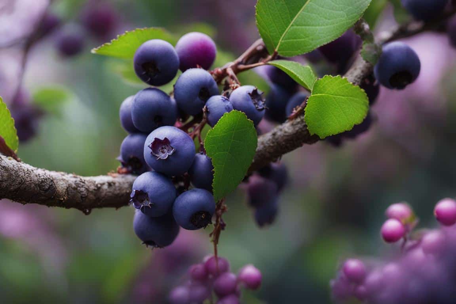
real length of the green leaf at (230,151) - 2.4 centimetres
width (the magenta berry at (196,51)) - 1.2 centimetres
the green leaf at (230,151) width across - 1.3 centimetres
